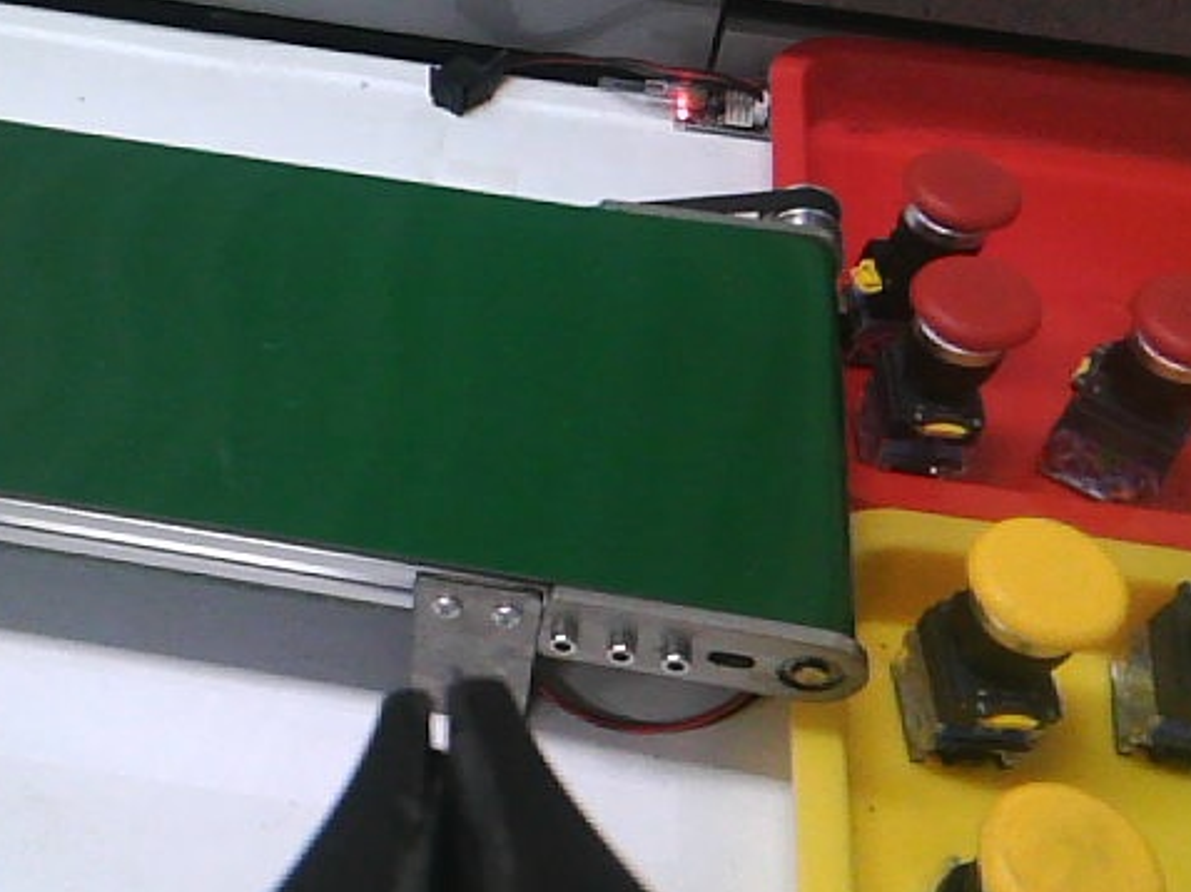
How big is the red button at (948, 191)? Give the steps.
Actual span ≈ 3.6 cm
Endpoints: (905, 191), (1020, 191)
Span in pixels = 1020 - 905 = 115 px
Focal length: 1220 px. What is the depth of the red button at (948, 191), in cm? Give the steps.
Depth = focal length * actual span / span in pixels = 1220 * 3.6 / 115 = 38.2 cm
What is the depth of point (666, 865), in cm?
33.5
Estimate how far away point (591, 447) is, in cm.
33.6
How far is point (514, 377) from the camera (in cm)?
35.2
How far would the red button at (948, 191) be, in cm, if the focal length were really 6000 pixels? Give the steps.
Depth = focal length * actual span / span in pixels = 6000 * 3.6 / 115 = 187.8 cm
